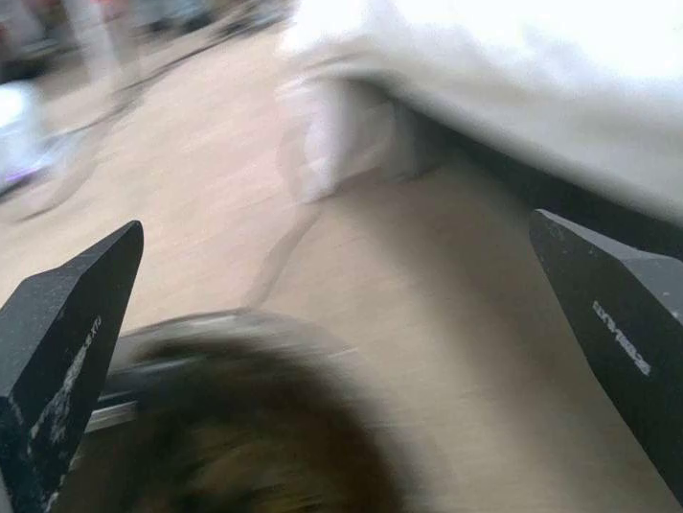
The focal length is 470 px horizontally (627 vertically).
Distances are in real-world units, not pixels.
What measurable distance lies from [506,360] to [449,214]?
31.9 centimetres

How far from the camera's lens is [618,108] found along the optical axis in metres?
0.35

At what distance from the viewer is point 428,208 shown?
1.04 m

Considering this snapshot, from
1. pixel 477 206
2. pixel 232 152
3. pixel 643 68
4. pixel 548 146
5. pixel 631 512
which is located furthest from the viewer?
pixel 232 152

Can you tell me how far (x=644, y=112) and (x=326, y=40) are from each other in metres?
0.69

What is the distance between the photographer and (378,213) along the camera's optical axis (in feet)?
3.53

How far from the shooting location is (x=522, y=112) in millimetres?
476

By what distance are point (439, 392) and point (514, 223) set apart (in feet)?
1.08

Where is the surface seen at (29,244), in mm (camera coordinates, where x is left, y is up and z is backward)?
(1007, 27, -1405)

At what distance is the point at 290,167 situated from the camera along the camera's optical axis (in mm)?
1321

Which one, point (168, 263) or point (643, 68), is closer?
point (643, 68)

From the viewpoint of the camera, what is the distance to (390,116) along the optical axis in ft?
3.61

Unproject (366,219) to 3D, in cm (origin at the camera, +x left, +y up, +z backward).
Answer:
(-5.5, 6.6, -108.0)

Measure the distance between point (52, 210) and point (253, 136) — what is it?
0.74 metres

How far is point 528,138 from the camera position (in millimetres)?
492

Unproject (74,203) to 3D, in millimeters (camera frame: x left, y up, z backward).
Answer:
(922, 136, -1514)

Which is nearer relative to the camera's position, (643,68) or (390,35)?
(643,68)

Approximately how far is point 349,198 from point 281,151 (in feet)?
1.14

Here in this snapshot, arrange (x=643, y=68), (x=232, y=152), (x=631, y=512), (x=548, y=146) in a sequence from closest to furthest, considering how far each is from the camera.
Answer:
1. (x=643, y=68)
2. (x=548, y=146)
3. (x=631, y=512)
4. (x=232, y=152)

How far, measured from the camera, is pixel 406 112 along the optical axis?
100.8 cm

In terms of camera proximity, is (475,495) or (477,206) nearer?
(475,495)

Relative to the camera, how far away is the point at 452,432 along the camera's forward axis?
0.70 m

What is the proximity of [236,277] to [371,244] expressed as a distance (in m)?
0.32
